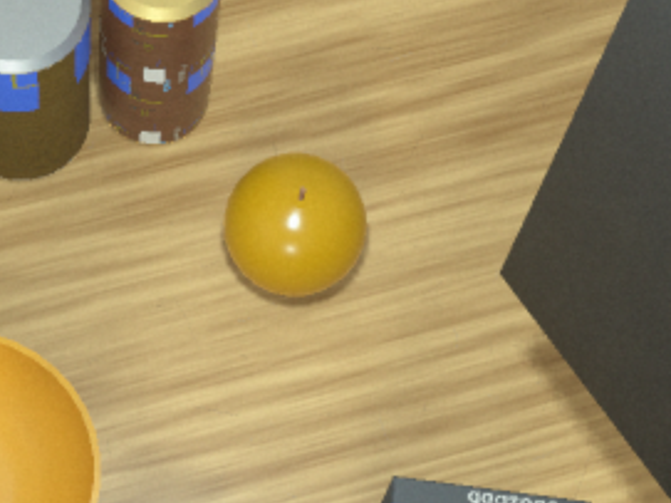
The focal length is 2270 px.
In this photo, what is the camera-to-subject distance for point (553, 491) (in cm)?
103.7

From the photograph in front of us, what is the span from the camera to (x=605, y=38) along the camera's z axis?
1.13 m

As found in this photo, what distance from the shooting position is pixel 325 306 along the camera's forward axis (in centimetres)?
105.9

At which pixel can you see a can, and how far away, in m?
(157,26), 0.964 m

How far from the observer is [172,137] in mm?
1073

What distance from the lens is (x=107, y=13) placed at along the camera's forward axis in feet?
3.22

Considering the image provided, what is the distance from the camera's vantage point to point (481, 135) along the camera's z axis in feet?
3.61
